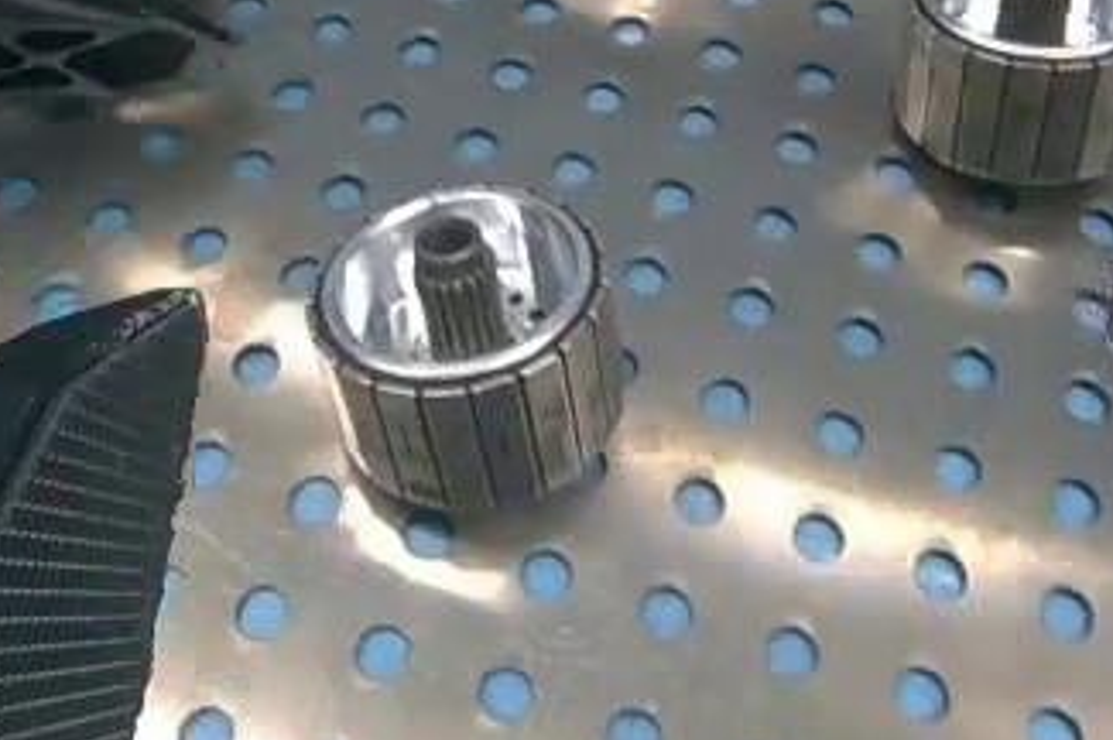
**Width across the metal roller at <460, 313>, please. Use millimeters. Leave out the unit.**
35

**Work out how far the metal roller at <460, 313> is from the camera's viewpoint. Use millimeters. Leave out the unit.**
163

